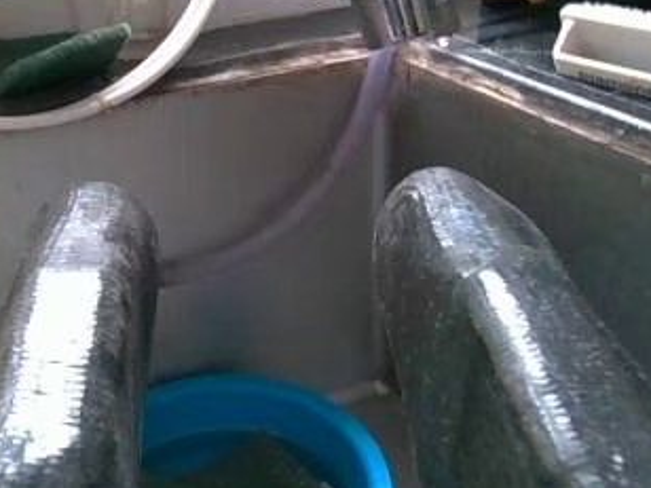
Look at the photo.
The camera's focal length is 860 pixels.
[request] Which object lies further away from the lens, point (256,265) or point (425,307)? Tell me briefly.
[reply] I'd go with point (256,265).
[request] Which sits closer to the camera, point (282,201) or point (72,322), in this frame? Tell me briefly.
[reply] Point (72,322) is closer to the camera.
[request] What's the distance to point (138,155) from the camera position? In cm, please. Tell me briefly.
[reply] I'd say 40.2 centimeters.
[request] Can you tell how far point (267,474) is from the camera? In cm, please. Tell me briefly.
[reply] Close to 44.0 centimeters.
